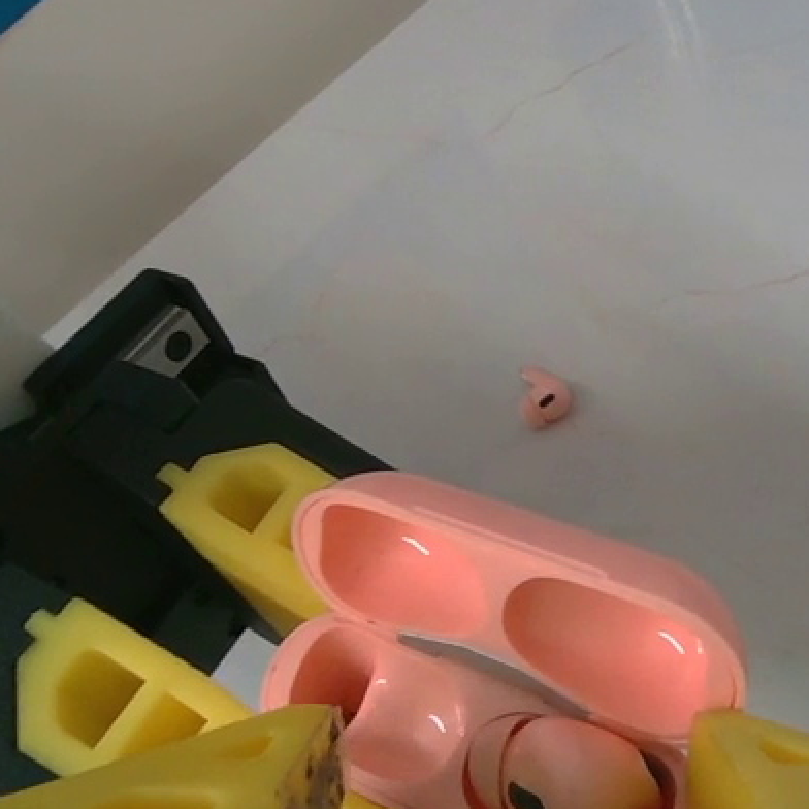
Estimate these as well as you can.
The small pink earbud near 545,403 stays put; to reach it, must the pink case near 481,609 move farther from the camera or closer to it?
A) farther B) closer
A
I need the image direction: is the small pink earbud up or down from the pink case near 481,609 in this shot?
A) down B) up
B
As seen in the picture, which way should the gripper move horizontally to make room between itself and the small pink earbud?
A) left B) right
A
